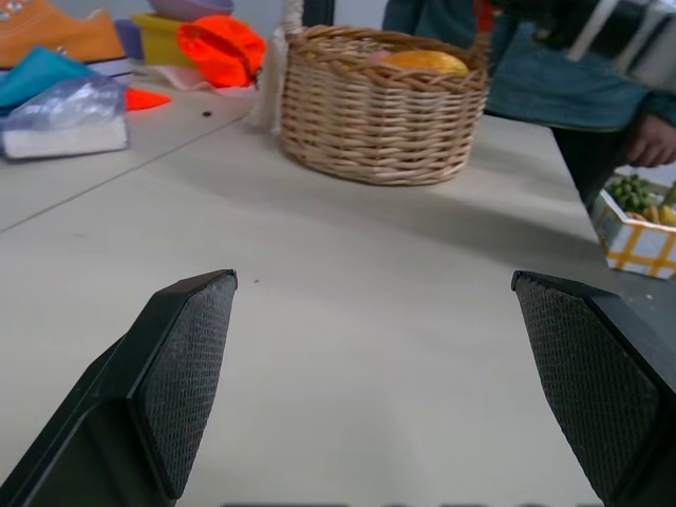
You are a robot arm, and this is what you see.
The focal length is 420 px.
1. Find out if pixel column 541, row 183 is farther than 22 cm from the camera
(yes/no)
yes
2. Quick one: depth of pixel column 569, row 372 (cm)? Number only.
7.9
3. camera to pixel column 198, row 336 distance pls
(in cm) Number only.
7.9
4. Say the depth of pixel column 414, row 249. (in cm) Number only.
28.2
